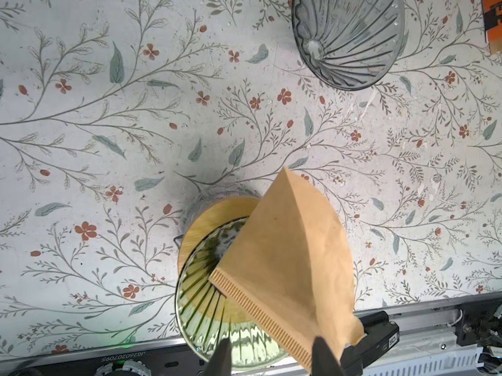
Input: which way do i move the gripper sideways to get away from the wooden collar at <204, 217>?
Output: right
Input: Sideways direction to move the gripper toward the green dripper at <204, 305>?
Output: left
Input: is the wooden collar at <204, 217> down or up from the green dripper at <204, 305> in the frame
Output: up
